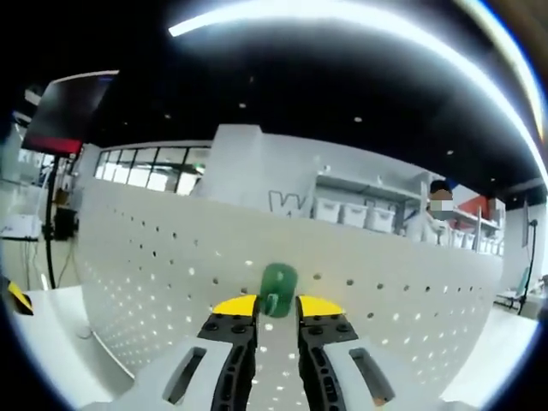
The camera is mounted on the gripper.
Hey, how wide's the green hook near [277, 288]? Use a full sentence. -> A gripper closing on the green hook near [277, 288] needs an opening of about 2.6 cm.
